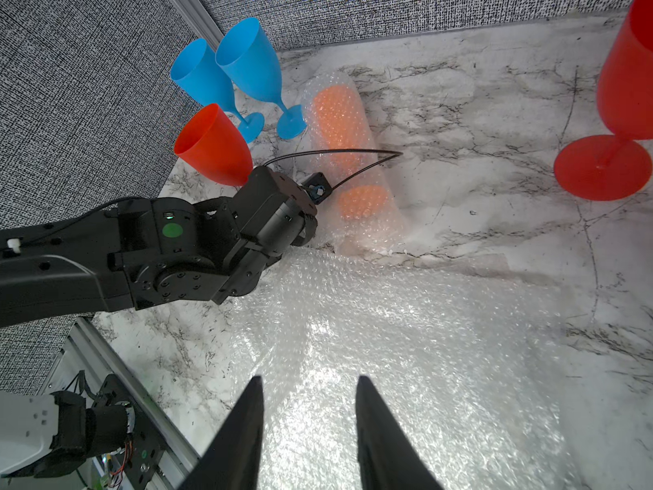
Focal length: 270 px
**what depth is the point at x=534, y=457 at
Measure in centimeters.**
The camera's distance to the point at x=534, y=457 comes out to 26.1 centimeters.

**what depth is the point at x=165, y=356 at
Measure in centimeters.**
The camera's distance to the point at x=165, y=356 comes out to 47.9 centimeters.

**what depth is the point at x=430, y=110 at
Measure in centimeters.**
The camera's distance to the point at x=430, y=110 comes out to 42.5 centimeters.

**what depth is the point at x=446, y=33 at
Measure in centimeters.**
The camera's distance to the point at x=446, y=33 comes out to 46.1 centimeters.

